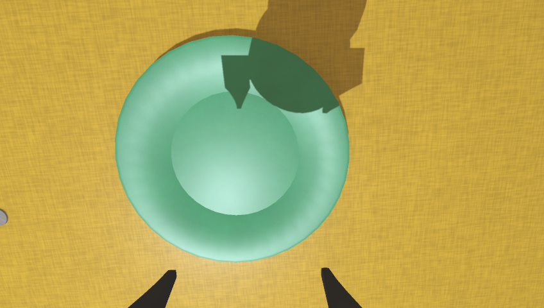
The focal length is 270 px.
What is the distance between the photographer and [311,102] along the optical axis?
0.888ft

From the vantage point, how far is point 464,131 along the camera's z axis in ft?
0.976

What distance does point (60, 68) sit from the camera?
0.266 m

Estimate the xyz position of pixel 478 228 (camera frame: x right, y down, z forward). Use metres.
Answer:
(0.247, 0.089, 0.326)

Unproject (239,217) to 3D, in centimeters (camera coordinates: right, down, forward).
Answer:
(-3.6, 7.1, 30.5)

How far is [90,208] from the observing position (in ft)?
0.988

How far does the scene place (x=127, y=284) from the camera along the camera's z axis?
1.067 ft

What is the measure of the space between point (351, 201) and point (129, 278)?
0.905ft

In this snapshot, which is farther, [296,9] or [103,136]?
[103,136]

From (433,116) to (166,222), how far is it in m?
0.308

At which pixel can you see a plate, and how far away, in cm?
(232, 148), 28.7 cm

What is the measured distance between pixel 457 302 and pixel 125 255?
1.364 ft

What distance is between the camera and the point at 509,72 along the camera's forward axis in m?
0.284

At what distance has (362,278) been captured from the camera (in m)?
0.336

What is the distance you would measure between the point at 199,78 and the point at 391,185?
0.776ft

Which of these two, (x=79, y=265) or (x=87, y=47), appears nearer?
(x=87, y=47)

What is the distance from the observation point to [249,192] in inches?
11.79

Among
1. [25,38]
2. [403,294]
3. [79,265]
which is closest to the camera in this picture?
[25,38]
